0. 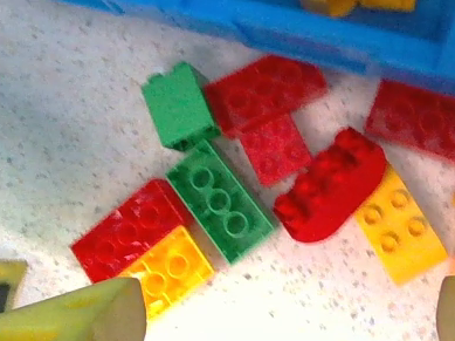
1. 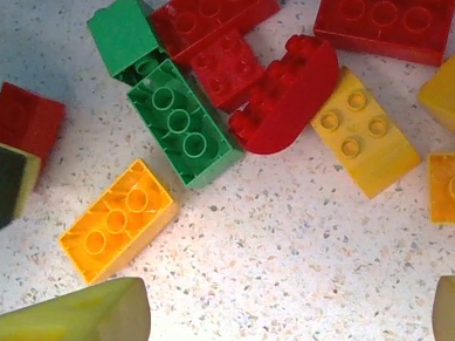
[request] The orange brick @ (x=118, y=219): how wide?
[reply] 0.04 m
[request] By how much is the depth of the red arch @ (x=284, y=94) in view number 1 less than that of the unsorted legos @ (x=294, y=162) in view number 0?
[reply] 0.04 m
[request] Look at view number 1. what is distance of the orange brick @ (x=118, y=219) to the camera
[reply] 0.24 m
